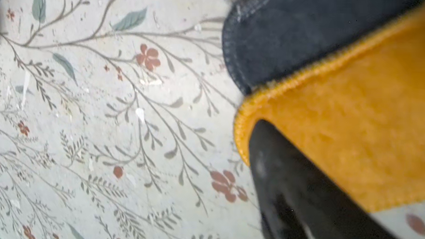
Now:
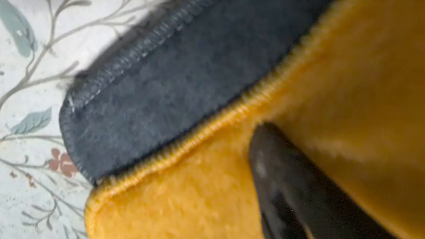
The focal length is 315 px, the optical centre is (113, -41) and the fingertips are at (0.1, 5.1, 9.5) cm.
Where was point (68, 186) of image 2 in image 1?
[149, 79]
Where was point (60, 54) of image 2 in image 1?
out of view
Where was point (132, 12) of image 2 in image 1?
out of view
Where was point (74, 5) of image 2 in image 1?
out of view
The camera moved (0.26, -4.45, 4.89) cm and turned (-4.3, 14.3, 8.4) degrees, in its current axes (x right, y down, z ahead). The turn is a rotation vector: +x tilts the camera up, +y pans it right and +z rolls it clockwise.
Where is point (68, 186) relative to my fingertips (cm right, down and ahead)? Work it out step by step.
Same point in image 1: (149, 79)
Lens distortion: small
Corrected for the turn = (149, 79) rotated by (4.3, -14.3, -8.4) degrees = (85, 52)
Parallax in y = 52 − 186 = -134 px
Pixels from centre = 52 − (-41) = 93 px
Depth = (focal length × move down − pixels from centre × move ahead) ÷ parallax = (315 × (-4.45) − 93 × 4.89) ÷ (-134) = (-1401.75 − 454.77) ÷ (-134) = -1856.52 ÷ (-134) = 13.9 cm
Right of the camera ≈ -2.0 cm
Down from the camera ≈ 9.4 cm
From the fingertips = (right, down, depth) − fingertips = (-2.0, 9.4, 13.9) − (0.1, 5.1, 9.5) = (-2.1, 4.3, 4.4) cm
Would the fingertips close on that exact spot? no
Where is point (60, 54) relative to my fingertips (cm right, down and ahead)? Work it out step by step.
Same point in image 1: out of view, so can't triangulate
Depth by eye ≈ 11.8 cm
Right of the camera ≈ -2.0 cm
Down from the camera ≈ 3.3 cm
From the fingertips = (right, down, depth) − fingertips = (-2.0, 3.3, 11.8) − (0.1, 5.1, 9.5) = (-2.1, -1.8, 2.3) cm
Would the fingertips close on that exact spot? no
